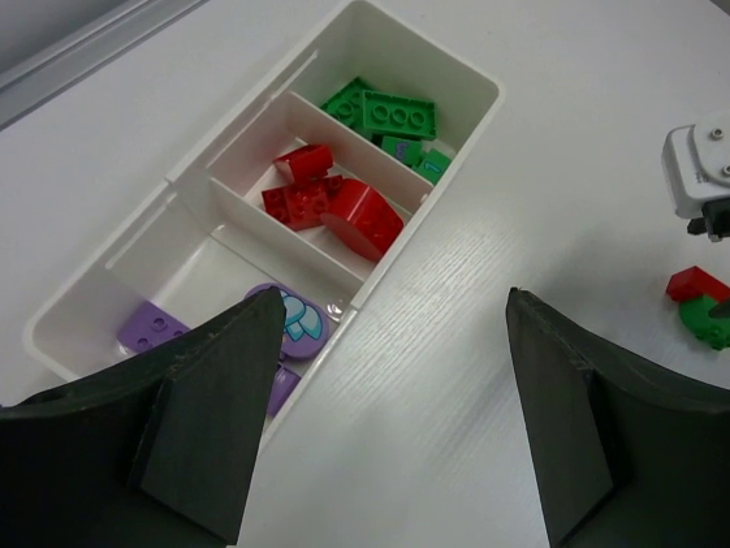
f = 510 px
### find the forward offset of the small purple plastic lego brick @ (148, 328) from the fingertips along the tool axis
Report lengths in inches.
3.7

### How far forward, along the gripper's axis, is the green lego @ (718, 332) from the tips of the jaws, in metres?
0.122

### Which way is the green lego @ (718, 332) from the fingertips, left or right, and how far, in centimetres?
right: 25.3

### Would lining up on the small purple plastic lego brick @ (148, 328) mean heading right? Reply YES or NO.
NO

